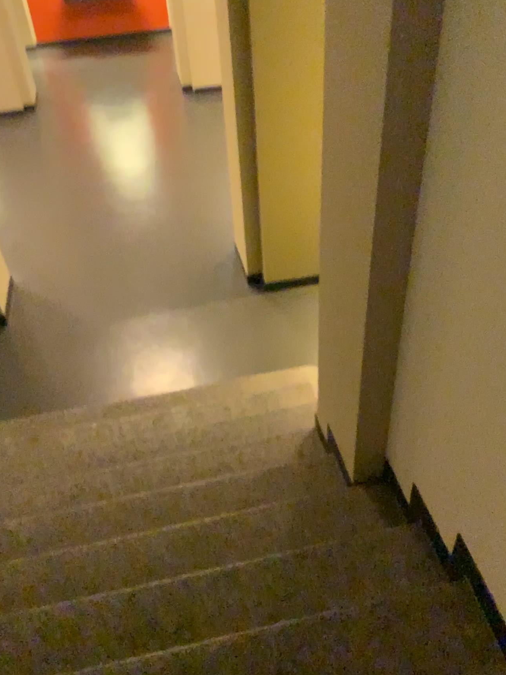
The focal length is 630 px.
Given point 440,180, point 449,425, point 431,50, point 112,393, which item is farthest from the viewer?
point 112,393

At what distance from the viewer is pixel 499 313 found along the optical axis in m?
1.45

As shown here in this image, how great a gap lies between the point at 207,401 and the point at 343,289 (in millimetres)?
1877

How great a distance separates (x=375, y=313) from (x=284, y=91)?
8.12 feet

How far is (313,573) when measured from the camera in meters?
2.16

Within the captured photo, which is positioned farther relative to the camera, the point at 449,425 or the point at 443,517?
the point at 443,517

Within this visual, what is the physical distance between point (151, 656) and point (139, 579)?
15.9 inches

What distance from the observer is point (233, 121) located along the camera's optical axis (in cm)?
436

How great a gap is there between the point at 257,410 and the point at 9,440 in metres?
1.48

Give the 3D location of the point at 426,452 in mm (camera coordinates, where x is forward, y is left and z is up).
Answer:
(2106, -576, -382)

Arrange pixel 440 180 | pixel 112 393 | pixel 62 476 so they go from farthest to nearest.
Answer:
pixel 112 393, pixel 62 476, pixel 440 180

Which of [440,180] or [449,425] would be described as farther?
[449,425]

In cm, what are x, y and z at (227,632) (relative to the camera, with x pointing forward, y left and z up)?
(194, 8, -90)

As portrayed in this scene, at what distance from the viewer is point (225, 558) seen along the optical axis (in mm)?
2313

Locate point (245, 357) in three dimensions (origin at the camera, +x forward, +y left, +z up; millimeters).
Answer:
(4540, 52, -144)

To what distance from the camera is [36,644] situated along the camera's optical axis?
79.5 inches

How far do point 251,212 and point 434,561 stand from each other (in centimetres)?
303

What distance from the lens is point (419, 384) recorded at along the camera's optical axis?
2.05 m

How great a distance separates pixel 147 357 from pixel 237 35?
2244 millimetres

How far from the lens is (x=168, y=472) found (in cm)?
304

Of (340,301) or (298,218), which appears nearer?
(340,301)

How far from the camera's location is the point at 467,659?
1.73m

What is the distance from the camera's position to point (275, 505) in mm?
2608
